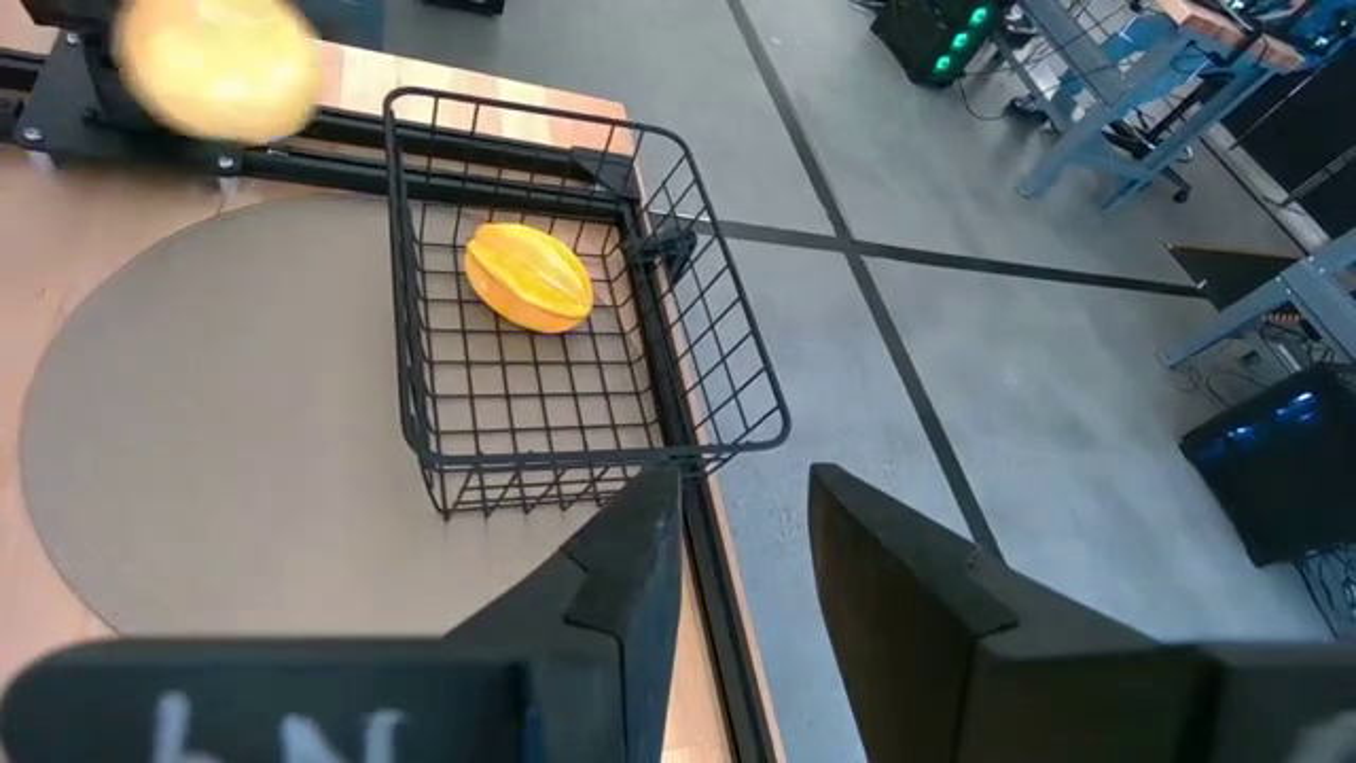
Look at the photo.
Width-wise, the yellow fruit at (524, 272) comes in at 0.101 m.
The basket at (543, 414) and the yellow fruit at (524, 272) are 0.106 m apart.
